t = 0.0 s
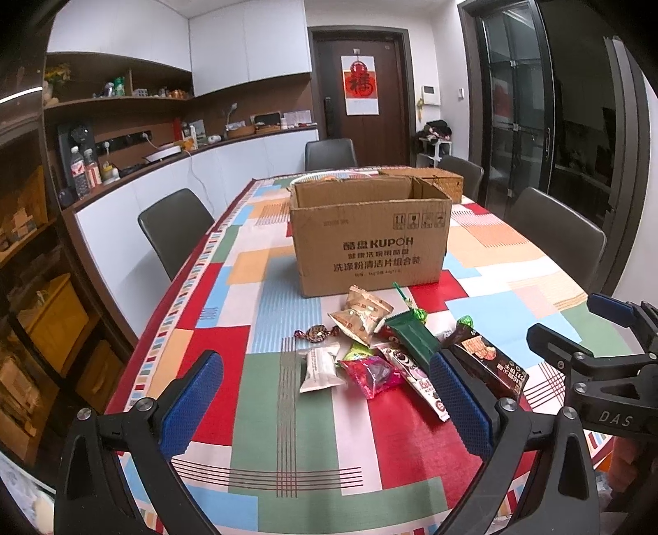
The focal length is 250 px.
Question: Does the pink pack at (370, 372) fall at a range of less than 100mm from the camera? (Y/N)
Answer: N

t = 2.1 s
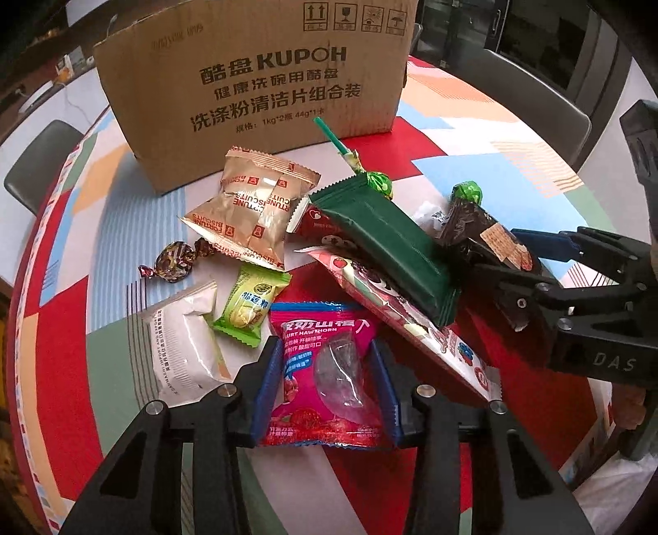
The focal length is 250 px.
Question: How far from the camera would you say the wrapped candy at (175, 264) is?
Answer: 131mm

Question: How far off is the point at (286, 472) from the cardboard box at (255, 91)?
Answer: 233mm

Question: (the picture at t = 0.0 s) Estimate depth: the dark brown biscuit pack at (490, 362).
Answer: 232mm

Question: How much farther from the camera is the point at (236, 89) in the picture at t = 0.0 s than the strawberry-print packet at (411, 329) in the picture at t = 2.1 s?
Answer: 1555mm

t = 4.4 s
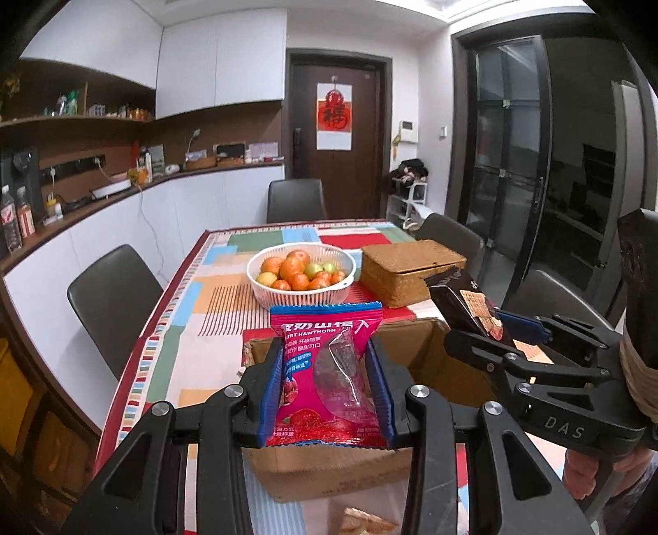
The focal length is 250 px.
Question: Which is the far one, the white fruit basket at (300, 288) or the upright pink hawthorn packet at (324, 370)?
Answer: the white fruit basket

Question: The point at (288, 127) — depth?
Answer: 1833mm

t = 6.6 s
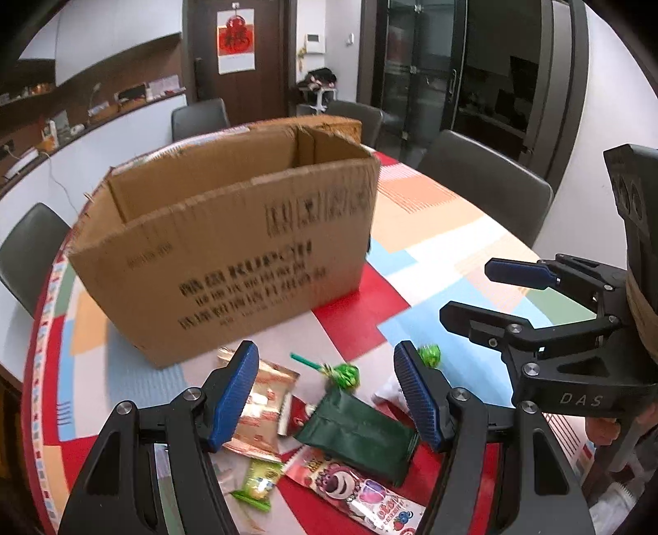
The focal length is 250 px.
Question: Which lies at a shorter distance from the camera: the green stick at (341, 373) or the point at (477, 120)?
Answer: the green stick at (341, 373)

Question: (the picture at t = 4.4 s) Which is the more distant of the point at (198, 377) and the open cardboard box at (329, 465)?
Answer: the point at (198, 377)

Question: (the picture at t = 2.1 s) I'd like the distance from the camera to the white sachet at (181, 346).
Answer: 98mm

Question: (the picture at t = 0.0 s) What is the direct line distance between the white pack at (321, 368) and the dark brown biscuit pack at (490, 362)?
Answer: 194mm

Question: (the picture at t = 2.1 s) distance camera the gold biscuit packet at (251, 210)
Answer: 126mm

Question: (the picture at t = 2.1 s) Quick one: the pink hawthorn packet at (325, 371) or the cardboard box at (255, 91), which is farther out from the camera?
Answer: the cardboard box

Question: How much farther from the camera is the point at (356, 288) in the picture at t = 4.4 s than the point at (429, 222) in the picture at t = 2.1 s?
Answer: 485mm

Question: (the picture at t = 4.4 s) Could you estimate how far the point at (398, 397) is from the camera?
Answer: 76mm

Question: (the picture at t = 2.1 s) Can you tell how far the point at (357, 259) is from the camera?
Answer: 125mm

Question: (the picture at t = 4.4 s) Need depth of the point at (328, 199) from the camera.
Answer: 2416mm

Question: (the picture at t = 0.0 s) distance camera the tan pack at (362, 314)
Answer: 314mm

